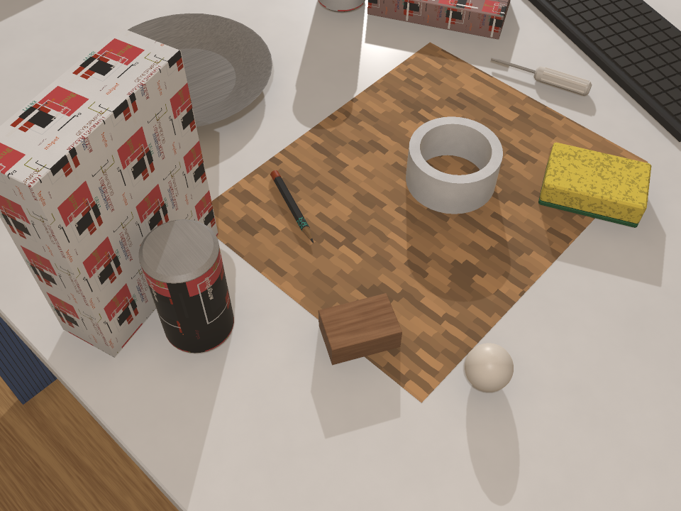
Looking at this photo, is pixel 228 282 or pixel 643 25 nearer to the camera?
pixel 228 282

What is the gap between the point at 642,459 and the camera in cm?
63.0

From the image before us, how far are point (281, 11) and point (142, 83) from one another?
494 millimetres

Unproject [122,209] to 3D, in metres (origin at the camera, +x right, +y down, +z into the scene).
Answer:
(-0.177, -0.037, 0.603)

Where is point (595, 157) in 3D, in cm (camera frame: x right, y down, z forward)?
(27.5, -10.6, 79.9)

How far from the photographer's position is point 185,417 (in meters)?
0.651

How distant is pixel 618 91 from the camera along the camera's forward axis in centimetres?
91.2

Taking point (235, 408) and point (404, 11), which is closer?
point (235, 408)

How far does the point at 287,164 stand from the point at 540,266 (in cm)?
29.8

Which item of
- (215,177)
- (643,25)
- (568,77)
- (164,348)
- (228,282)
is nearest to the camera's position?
(164,348)

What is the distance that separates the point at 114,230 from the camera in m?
0.605

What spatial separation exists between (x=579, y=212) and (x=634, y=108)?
0.195 m

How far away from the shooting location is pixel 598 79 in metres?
0.926

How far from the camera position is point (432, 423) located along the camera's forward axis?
2.130 ft

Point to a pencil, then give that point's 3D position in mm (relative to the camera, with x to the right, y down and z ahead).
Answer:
(291, 204), at (-52, -55, 788)

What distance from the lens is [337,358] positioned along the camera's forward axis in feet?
2.216

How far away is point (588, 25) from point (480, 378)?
1.821ft

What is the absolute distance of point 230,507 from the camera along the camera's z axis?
60.4 cm
